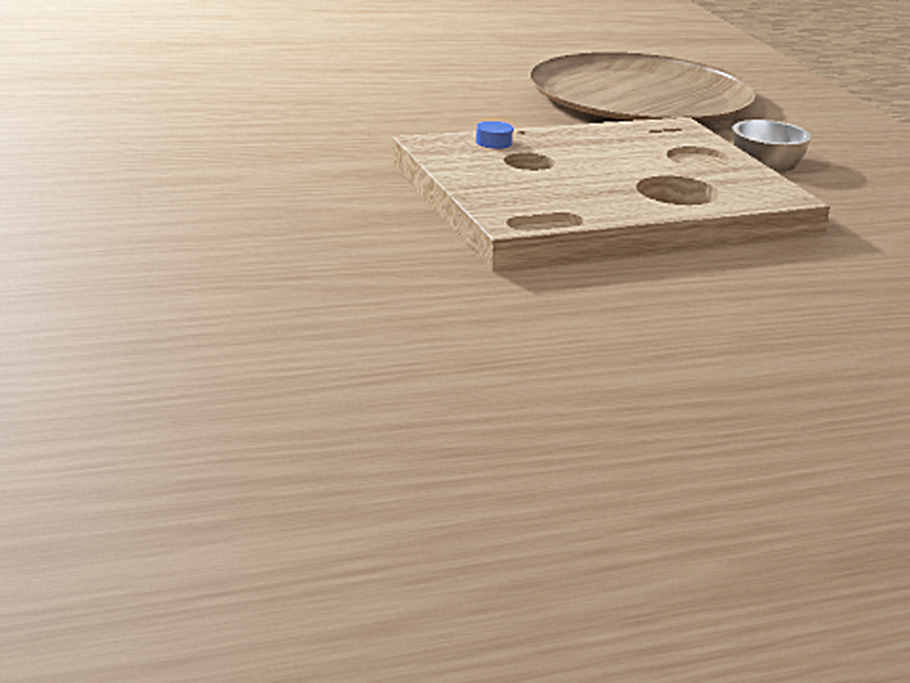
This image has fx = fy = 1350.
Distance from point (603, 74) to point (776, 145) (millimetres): 235 millimeters
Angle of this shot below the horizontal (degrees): 27°
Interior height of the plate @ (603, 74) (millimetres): 10 millimeters
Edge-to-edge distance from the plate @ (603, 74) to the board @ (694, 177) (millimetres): 15 millimeters
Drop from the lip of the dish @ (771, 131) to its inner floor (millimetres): 20 millimeters
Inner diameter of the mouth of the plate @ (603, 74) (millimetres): 174 millimeters
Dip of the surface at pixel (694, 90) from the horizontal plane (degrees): 1°
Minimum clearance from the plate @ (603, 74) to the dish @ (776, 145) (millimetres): 40 millimeters
